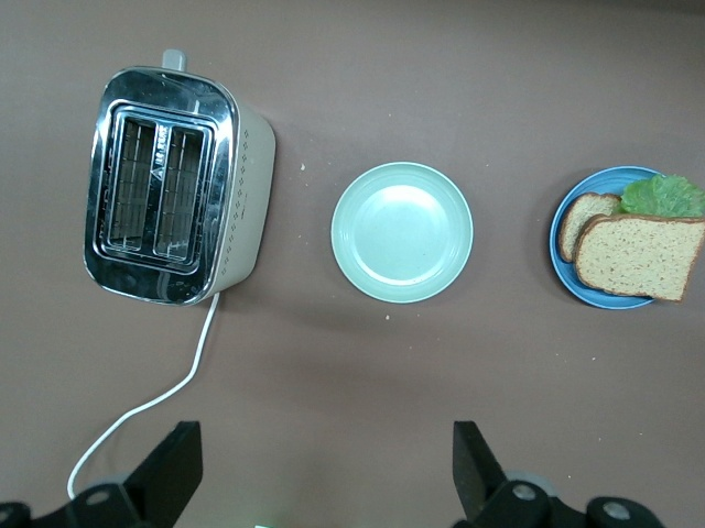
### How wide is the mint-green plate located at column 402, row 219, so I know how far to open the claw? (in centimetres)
19.9

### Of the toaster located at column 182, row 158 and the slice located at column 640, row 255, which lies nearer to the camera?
toaster

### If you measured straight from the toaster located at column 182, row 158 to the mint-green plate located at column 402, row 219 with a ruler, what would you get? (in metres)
0.303

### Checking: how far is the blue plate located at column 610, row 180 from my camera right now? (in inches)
23.3

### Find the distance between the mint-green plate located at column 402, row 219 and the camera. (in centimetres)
61.9

